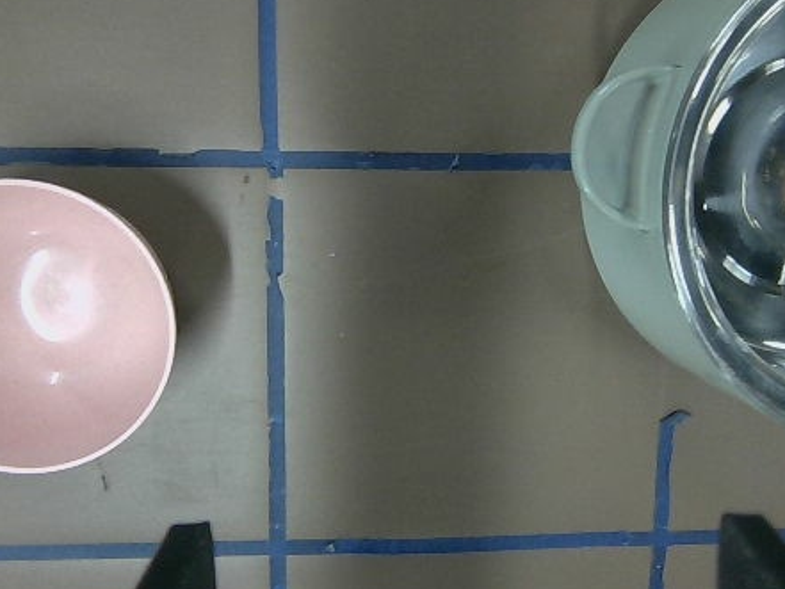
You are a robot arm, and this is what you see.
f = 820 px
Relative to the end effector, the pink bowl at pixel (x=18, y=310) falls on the left.
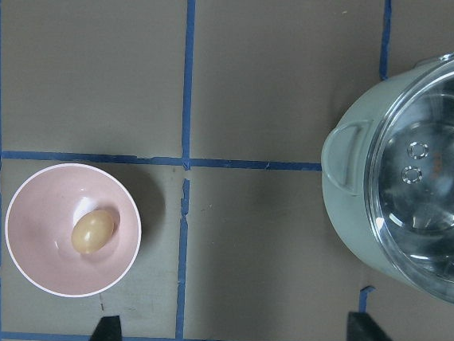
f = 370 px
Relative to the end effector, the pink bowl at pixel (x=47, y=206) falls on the left.
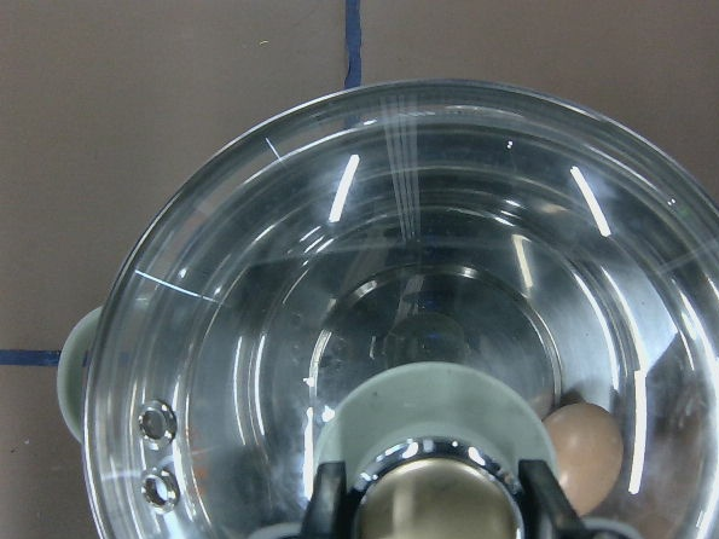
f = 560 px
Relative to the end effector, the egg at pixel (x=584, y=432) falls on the right.
